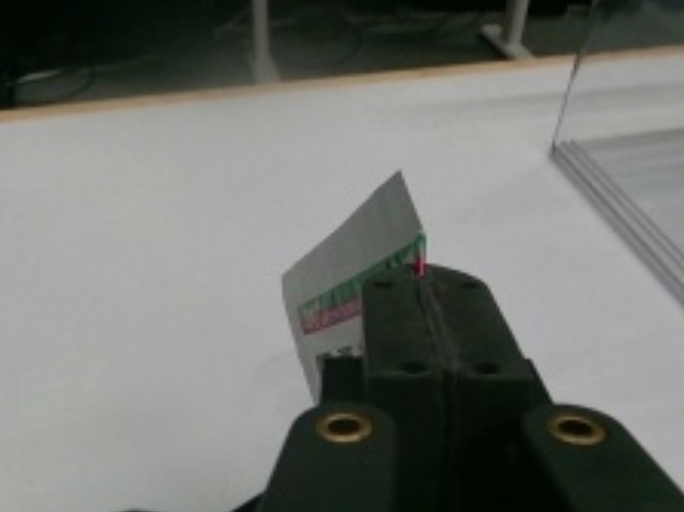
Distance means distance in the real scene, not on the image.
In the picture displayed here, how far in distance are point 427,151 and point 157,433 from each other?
0.188 m

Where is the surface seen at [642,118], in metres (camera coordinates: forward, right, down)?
(0.258, 0.116, -0.053)

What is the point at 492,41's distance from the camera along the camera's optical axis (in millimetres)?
1969

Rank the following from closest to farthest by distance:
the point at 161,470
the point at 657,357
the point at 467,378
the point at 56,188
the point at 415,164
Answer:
the point at 467,378 → the point at 161,470 → the point at 657,357 → the point at 56,188 → the point at 415,164

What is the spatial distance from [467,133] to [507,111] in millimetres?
34

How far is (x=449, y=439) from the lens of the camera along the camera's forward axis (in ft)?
0.265

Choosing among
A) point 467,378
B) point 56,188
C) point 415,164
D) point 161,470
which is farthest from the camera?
point 415,164

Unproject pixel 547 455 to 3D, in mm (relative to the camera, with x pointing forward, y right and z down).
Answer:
(66, 21, 20)

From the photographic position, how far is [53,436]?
0.197 meters

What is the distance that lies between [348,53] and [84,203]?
1.690 metres

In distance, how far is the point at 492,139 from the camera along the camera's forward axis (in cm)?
33.4

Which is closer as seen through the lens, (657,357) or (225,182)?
(657,357)

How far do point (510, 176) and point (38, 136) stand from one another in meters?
0.224

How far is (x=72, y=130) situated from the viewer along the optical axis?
1.065 feet

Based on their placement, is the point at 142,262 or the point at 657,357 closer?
the point at 657,357

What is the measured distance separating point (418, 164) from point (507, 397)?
0.243 meters

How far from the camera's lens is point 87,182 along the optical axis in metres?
0.293

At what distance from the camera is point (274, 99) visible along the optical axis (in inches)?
13.95

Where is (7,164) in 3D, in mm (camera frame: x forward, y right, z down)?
(302, -150, -41)

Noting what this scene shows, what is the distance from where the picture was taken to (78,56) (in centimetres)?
169.8

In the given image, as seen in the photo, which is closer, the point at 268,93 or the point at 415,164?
the point at 415,164

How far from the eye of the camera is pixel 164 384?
0.213 meters

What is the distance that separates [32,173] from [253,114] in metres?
0.108
